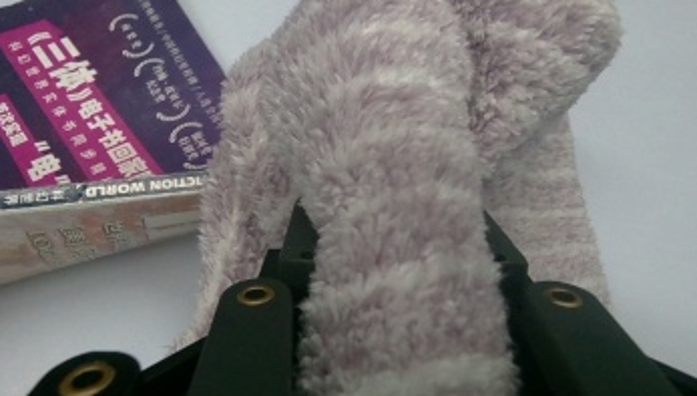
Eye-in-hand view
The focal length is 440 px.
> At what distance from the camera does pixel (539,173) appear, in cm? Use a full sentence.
In camera coordinates, pixel (539,173) has a depth of 12.8 centimetres.
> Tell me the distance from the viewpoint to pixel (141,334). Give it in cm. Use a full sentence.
The estimated depth of pixel (141,334) from the camera is 13.7 centimetres.
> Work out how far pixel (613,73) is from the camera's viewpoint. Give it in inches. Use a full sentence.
In this image, the depth of pixel (613,73) is roughly 8.1 inches.
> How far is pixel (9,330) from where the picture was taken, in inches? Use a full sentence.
The camera is separated from pixel (9,330) by 5.4 inches.
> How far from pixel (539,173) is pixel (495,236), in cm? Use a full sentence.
Pixel (539,173) lies at a distance from pixel (495,236) of about 4.8 centimetres.
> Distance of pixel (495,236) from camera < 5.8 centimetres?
No
